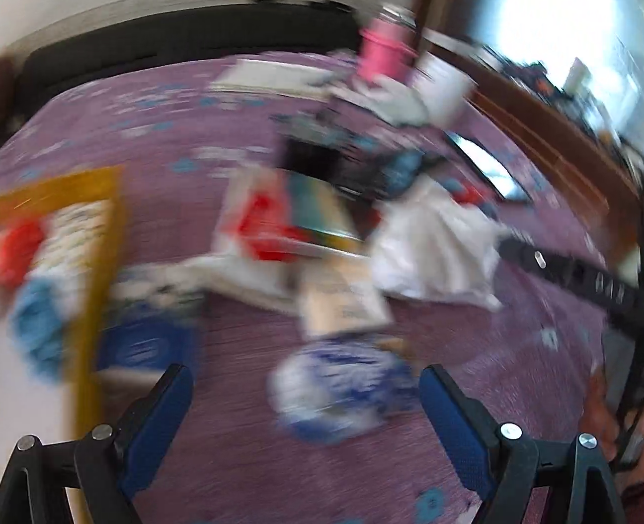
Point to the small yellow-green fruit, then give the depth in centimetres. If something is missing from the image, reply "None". None
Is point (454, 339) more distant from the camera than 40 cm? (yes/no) No.
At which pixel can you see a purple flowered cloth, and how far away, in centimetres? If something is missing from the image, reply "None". (259, 484), 12.0 cm
